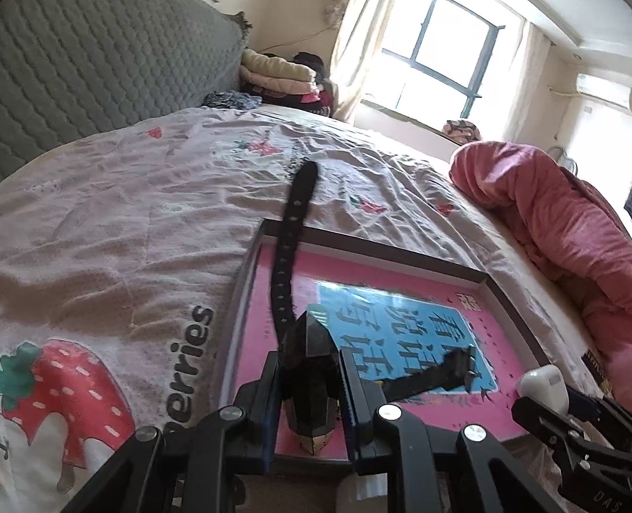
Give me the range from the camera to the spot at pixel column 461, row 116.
About 301.5 centimeters.
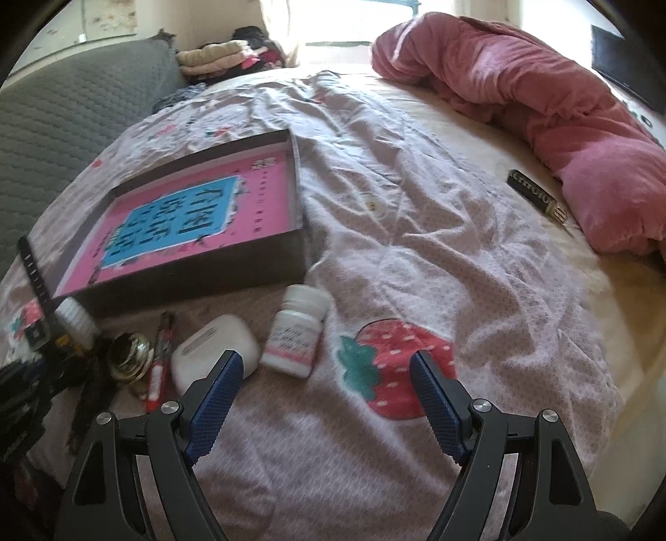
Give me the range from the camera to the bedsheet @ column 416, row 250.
About 18.8 centimeters.
